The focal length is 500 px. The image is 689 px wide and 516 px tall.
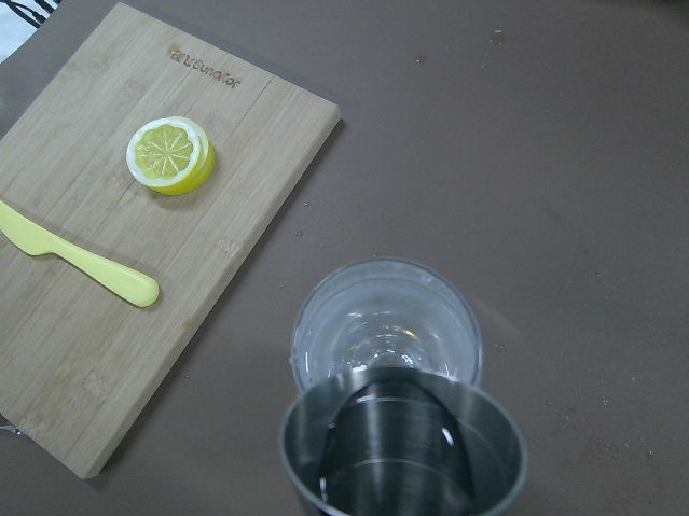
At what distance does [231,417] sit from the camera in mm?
353

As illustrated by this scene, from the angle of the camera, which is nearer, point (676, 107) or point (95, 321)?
point (95, 321)

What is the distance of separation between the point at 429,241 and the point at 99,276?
24.7cm

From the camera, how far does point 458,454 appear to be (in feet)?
0.552

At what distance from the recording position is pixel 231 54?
42.8cm

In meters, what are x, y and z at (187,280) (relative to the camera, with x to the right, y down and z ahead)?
(-0.116, 0.017, 0.370)

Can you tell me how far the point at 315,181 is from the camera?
40.3cm

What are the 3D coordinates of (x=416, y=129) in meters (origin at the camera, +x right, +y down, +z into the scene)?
(0.059, -0.104, 0.408)

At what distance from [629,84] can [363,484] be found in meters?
0.387

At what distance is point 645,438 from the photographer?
32.4 centimetres

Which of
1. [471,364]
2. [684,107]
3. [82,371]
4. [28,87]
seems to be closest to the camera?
[471,364]

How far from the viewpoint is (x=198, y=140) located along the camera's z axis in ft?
1.251

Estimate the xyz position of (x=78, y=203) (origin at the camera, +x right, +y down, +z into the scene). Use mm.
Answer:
(-211, -44, 398)

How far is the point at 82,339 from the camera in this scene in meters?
0.363

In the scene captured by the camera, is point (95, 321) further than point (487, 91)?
No

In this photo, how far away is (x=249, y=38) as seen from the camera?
45.2 cm

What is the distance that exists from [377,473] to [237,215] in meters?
0.253

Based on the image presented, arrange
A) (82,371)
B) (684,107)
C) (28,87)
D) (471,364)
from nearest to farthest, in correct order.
(471,364), (82,371), (684,107), (28,87)

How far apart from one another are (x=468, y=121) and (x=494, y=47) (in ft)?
0.245

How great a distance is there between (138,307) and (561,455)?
0.309 metres

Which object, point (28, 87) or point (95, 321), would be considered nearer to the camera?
point (95, 321)

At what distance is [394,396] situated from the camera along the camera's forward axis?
17.5 centimetres

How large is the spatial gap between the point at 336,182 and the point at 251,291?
0.358ft
